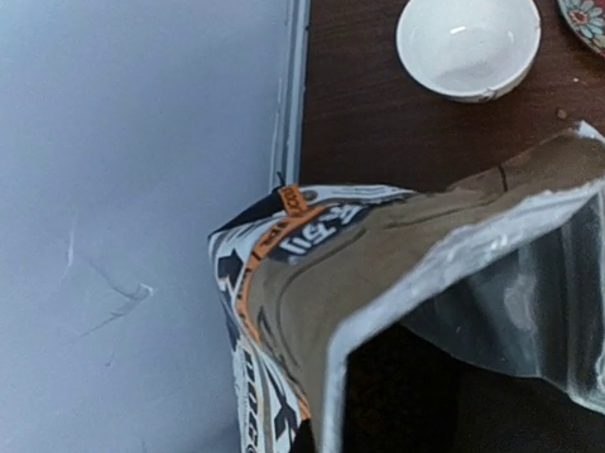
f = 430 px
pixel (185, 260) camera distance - 397 millimeters
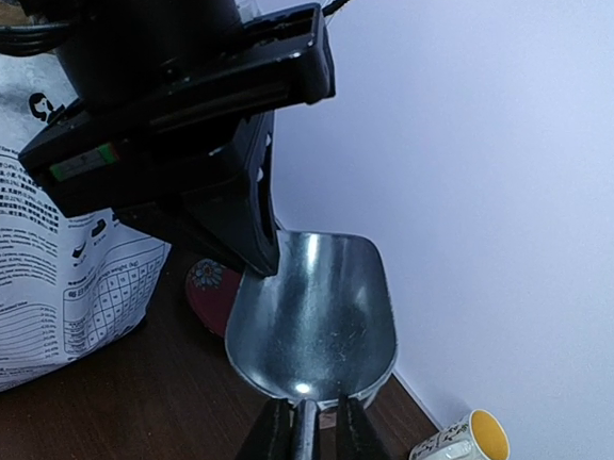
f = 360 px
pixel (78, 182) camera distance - 95 millimeters
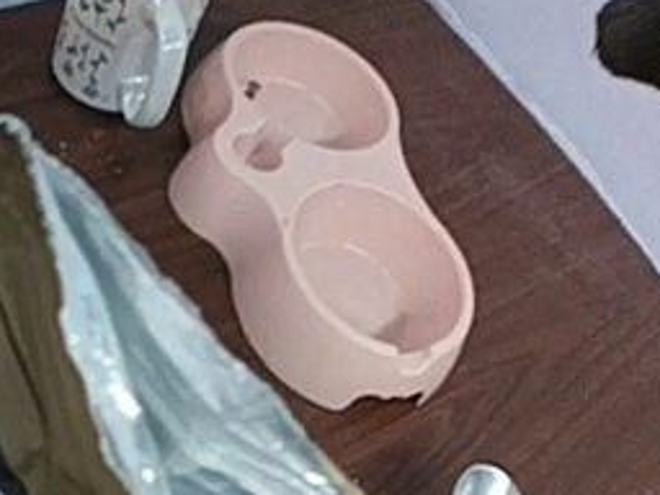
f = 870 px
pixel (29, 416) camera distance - 136 millimeters
